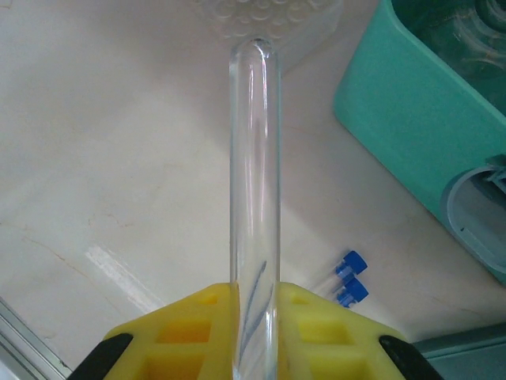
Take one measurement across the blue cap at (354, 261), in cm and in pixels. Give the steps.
Actual size ~ 1.5 cm
Edges: (348, 254), (363, 270)
Size in pixels = sqrt((363 - 348)**2 + (270 - 254)**2) = 22 px
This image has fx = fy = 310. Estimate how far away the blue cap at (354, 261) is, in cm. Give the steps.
Distance from the camera = focal length * actual size / size in pixels = 310 * 1.5 / 22 = 21.1 cm
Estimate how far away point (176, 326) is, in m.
0.071
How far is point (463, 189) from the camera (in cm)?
13.2
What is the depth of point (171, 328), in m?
0.071
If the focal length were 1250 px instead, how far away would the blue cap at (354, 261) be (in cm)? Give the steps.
Distance from the camera = focal length * actual size / size in pixels = 1250 * 1.5 / 22 = 85.2 cm
